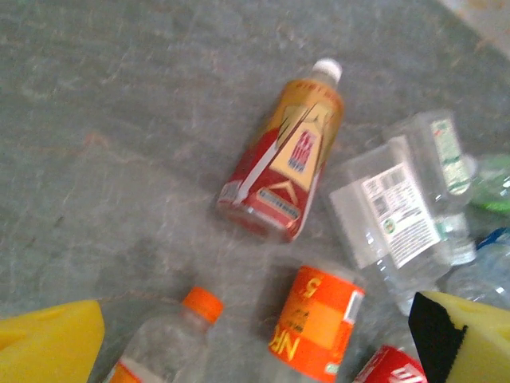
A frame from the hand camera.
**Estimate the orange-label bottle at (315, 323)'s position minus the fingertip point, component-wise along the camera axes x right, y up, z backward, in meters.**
(0.049, -0.066, -0.146)

